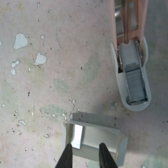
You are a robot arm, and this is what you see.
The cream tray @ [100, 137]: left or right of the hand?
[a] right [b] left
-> a
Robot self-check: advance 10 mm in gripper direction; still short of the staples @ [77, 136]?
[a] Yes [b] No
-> a
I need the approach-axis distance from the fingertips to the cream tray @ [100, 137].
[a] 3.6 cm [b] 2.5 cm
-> b
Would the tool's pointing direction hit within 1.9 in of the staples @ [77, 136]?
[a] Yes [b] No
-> a
